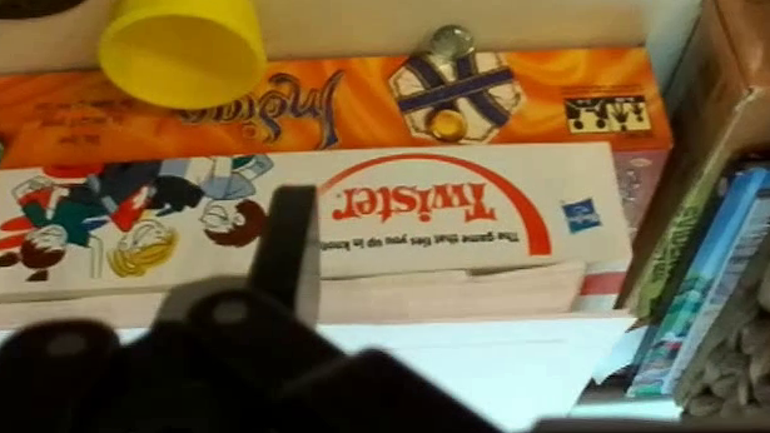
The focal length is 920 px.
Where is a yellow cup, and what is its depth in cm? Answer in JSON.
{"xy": [183, 60], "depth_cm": 34.7}
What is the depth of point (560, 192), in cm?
33.5
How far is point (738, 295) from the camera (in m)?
0.428
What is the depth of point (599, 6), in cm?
36.9
